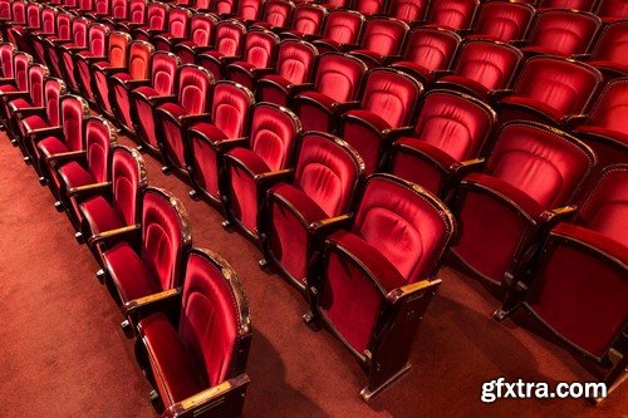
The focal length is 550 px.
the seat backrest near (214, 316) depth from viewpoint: 190.0 centimetres
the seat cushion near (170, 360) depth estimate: 192.0 centimetres
